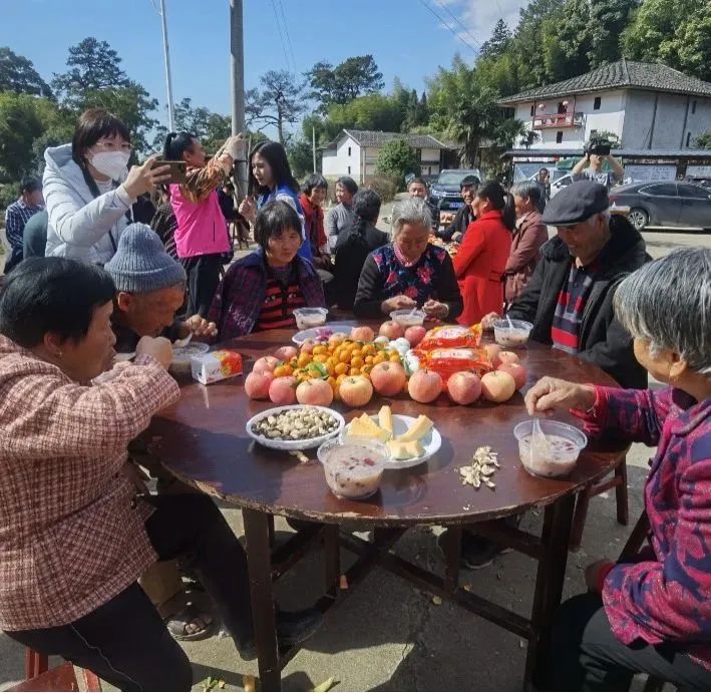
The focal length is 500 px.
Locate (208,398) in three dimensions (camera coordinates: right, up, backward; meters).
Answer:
(-0.59, -0.21, -2.04)

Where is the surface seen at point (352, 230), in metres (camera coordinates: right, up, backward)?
(-0.03, 1.01, -4.38)

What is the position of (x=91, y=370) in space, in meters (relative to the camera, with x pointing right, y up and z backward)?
(-0.78, -0.07, -1.49)

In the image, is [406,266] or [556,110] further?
[556,110]

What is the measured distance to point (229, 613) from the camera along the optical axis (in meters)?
1.86

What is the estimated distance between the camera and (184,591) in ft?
8.05

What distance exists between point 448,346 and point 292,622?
4.09ft

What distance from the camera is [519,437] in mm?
1575

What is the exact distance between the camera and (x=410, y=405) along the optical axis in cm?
194

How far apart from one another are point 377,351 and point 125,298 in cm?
110

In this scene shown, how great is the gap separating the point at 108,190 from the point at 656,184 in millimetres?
17074

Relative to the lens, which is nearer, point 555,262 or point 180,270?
point 180,270

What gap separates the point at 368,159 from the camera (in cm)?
5031

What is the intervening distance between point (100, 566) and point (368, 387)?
3.38ft

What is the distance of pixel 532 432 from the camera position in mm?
1644

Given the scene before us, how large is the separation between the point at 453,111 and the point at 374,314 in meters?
36.6

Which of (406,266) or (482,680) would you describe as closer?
(482,680)

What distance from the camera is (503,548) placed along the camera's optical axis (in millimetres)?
2762

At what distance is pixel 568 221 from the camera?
2533mm

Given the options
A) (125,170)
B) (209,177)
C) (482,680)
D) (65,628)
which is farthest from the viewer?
(209,177)

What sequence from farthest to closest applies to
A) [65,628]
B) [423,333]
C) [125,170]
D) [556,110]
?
[556,110], [125,170], [423,333], [65,628]

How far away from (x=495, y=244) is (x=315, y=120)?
2889 inches

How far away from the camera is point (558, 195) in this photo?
2.70 meters
